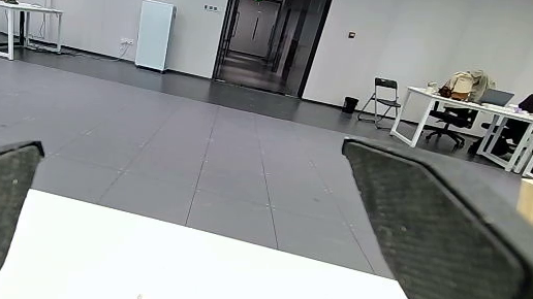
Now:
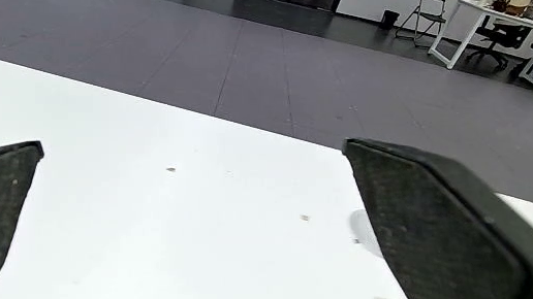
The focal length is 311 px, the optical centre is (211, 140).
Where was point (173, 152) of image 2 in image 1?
[141, 271]
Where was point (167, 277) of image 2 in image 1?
out of view
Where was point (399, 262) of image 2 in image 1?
on the gripper
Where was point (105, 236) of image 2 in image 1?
out of view
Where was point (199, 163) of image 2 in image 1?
[168, 283]
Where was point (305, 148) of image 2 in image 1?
[274, 257]
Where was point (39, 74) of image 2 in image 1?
hidden
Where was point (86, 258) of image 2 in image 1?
out of view
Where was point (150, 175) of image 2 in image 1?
out of view
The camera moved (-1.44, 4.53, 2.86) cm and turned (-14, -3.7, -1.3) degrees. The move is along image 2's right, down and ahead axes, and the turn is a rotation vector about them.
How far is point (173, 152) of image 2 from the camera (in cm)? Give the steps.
Same point in image 1: (141, 271)
Lens distortion: small
With the camera's turn undone = (141, 271) rotated by (14, 3.7, 1.3) degrees = (164, 186)
Shift in y = 186 - 152 = 34 px
Pixels from centre = 186 - 140 = 46 px
Depth = (focal length · move down - pixels from centre · move ahead) / shift = (311 · 4.53 - 46 · 2.86) / 34 = (1408.83 - 131.56) / 34 = 1277.27 / 34 = 37.6 cm
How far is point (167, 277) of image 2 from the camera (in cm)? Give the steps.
Same point in image 1: out of view, so can't triangulate
Depth ≈ 23.8 cm
